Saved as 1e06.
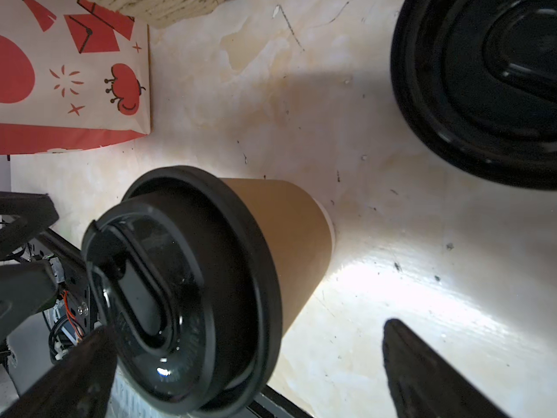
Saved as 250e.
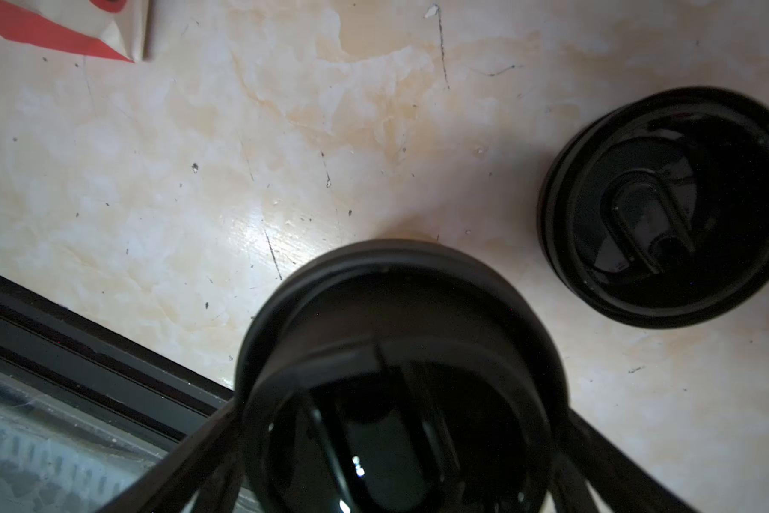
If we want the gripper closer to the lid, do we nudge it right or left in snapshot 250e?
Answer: Right.
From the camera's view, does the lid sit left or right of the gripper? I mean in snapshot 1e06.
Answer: Left.
